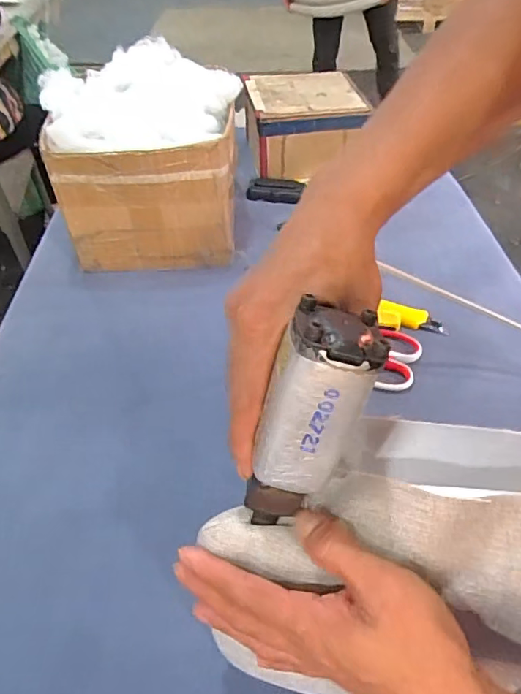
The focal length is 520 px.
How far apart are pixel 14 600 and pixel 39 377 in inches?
11.00

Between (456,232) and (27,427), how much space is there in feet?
2.223

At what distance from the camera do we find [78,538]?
19.90 inches

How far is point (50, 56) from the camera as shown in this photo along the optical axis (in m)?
2.130

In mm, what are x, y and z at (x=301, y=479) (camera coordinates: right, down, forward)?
(20, 66, 259)

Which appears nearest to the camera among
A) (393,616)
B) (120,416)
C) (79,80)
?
(393,616)

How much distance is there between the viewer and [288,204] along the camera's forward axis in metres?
0.939

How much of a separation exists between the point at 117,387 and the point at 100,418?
52 mm

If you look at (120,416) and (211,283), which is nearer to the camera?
(120,416)

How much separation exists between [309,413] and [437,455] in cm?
14.6

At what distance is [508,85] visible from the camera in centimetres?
29.2

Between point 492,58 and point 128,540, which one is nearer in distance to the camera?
point 492,58

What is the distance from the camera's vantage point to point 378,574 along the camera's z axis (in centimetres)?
25.4

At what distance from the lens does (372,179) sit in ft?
0.900

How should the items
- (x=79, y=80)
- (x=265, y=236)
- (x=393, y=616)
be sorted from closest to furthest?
(x=393, y=616), (x=79, y=80), (x=265, y=236)

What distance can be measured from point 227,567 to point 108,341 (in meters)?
0.478

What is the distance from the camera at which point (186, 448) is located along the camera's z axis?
23.03 inches

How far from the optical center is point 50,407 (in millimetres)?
623

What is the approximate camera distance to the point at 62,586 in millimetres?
478

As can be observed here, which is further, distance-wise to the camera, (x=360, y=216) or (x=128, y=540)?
(x=128, y=540)

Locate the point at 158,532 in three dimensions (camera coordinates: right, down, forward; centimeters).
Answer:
(-10.2, 18.5, 51.7)

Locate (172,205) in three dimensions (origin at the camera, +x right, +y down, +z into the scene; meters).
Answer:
(-0.123, -0.197, 0.724)

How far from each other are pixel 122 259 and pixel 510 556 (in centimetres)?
66.1
